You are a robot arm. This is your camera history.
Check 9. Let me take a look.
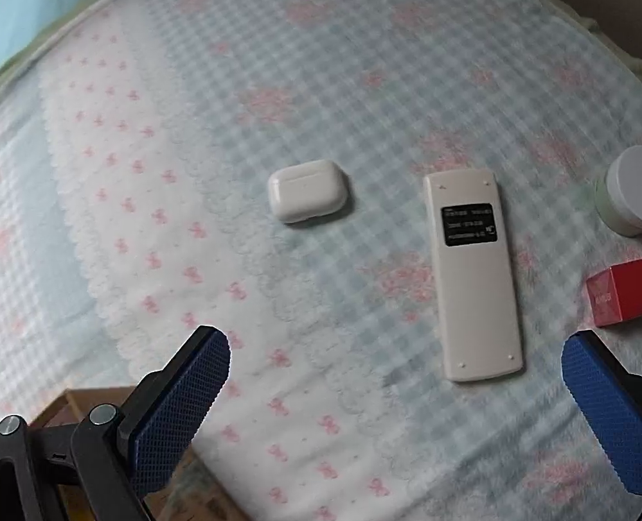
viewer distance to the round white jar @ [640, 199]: 24 centimeters
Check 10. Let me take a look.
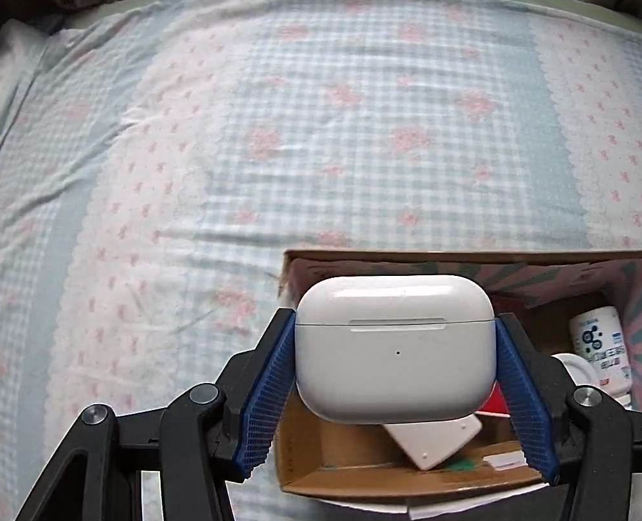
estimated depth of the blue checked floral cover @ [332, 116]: 50 centimeters
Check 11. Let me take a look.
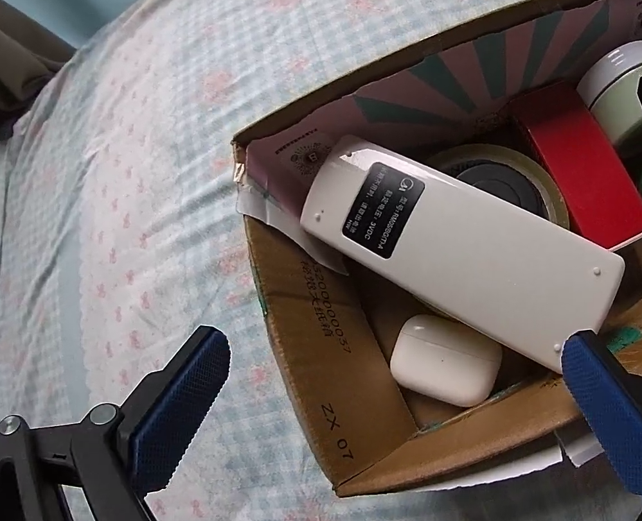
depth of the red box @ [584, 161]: 18 centimeters
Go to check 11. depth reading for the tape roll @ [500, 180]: 20 centimeters
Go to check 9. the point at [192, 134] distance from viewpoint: 38 centimeters
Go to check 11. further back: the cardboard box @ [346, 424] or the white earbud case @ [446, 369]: the white earbud case
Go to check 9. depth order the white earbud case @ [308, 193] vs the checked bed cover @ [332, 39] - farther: the checked bed cover
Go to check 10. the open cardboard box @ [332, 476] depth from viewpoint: 29 centimeters
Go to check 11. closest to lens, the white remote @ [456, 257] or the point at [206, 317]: the white remote @ [456, 257]
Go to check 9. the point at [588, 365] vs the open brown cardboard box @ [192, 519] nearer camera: the point at [588, 365]
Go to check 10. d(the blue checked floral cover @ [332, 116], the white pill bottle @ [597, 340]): 42 centimeters
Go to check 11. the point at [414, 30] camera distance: 31 centimeters
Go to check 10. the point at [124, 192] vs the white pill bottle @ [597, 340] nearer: the white pill bottle @ [597, 340]
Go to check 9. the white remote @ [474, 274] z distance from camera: 29 centimeters
